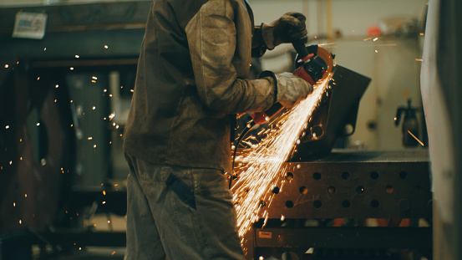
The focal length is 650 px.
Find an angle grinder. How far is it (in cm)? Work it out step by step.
Position in the image: (304, 69)
Edges: (257, 124), (324, 48)
Apparent span = √((324 - 257)² + (124 - 48)²) = 101 px
Real span ≈ 41.4 cm
Distance = focal length × real span / apparent span = 650 × 41.4 / 101 = 266.4 cm
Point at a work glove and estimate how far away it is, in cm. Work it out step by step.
Position in the image: (285, 30)
Edges: (262, 37), (304, 23)
Apparent span = √((304 - 262)² + (37 - 23)²) = 44 px
Real span ≈ 18.7 cm
Distance = focal length × real span / apparent span = 650 × 18.7 / 44 = 276.2 cm
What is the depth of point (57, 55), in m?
3.974
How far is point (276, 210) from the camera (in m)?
2.573
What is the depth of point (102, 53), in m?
3.961
